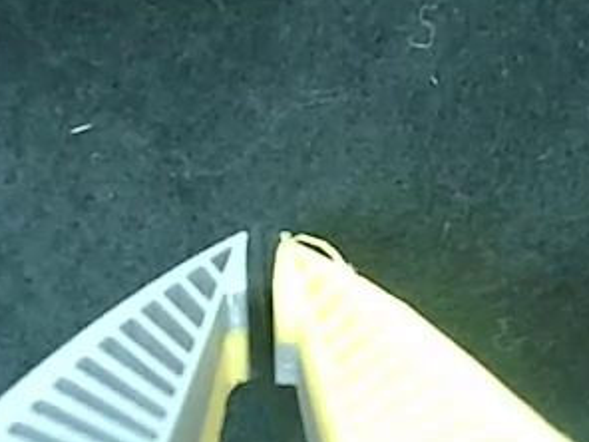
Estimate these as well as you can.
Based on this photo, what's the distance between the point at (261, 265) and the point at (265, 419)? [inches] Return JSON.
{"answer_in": 0.9}
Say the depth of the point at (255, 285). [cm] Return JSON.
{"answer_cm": 13.5}
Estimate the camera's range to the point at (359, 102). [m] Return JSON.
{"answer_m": 0.131}
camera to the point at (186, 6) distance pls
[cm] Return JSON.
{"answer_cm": 12.9}
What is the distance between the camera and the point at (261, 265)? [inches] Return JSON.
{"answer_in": 5.3}
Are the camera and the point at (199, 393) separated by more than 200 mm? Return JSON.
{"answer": false}
